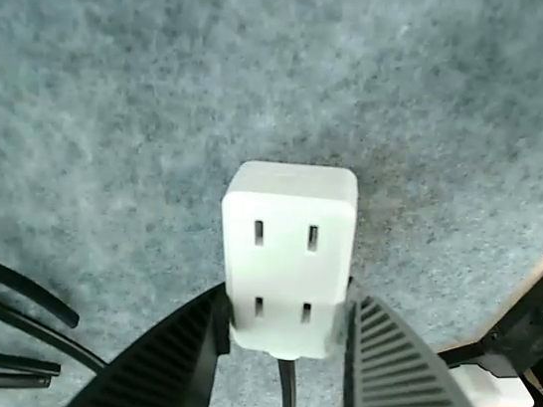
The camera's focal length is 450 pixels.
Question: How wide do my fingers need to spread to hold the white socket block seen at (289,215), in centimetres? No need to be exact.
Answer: Best guess: 3 centimetres.

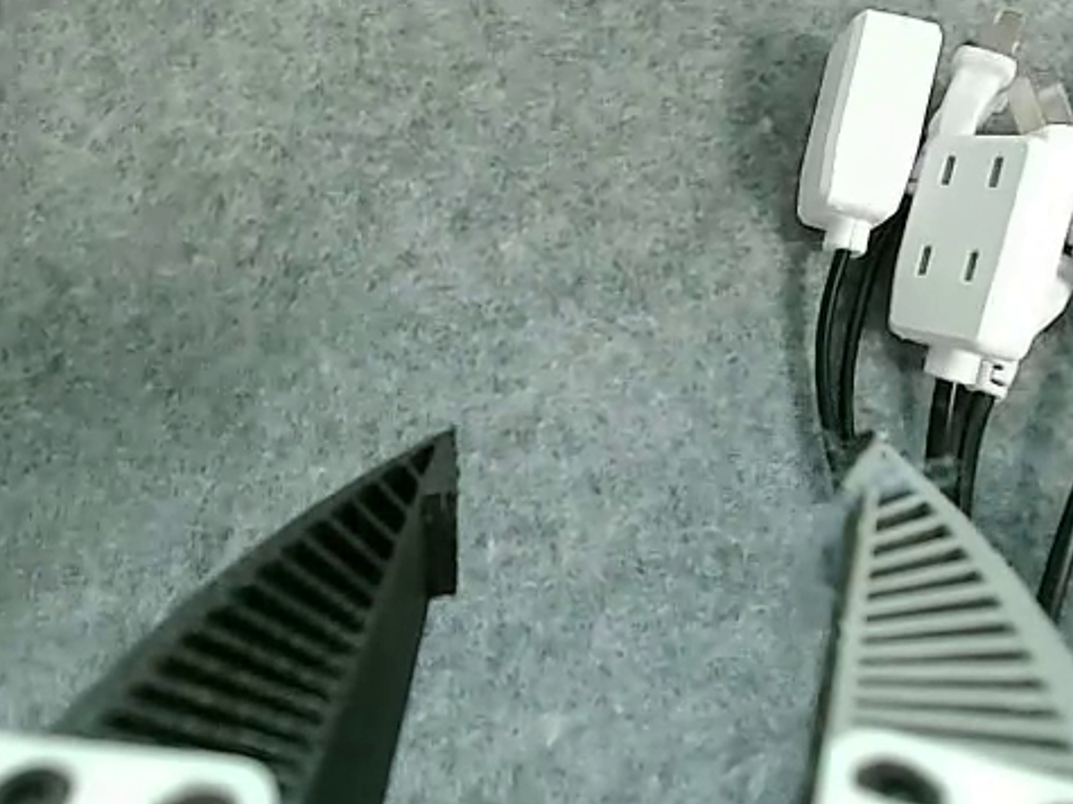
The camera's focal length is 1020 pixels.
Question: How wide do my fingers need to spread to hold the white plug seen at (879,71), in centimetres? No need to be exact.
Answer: Best guess: 2 centimetres.

